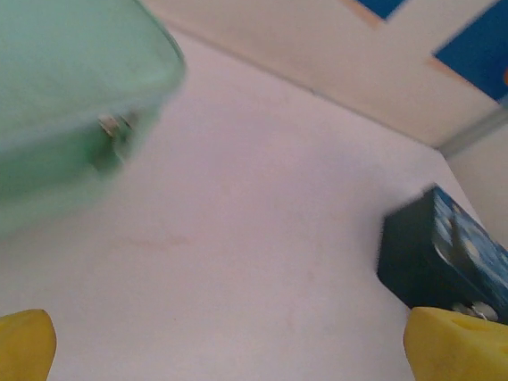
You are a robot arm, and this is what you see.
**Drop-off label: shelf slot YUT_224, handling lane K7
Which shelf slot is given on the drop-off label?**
The shelf slot is YUT_224.

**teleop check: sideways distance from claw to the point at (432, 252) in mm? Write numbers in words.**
right by two hundred three millimetres

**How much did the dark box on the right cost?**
I can't tell what the dark box cost from a photo.

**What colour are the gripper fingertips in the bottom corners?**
They are yellow.

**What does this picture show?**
It is a blurry view of a pale surface with a light green object at the upper left, a dark box on the right, and two gripper fingertips in the bottom corners.

